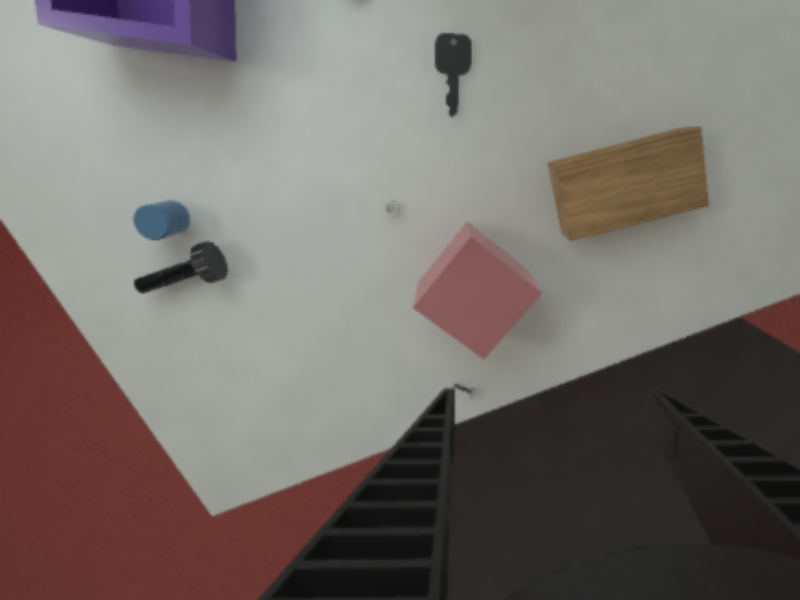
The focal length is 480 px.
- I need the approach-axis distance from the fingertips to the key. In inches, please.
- 7.7 in.
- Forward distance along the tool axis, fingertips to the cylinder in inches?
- 6.5 in.
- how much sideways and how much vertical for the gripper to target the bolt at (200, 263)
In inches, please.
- 8.2 in left and 0.5 in up.
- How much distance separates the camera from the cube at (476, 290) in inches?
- 12.1 in.
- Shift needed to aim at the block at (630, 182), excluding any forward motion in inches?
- 3.1 in right and 2.5 in up.
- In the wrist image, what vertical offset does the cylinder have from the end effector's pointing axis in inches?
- 1.6 in up.
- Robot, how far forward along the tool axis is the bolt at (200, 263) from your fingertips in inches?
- 6.5 in.
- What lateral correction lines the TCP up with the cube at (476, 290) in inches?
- 0.9 in left.
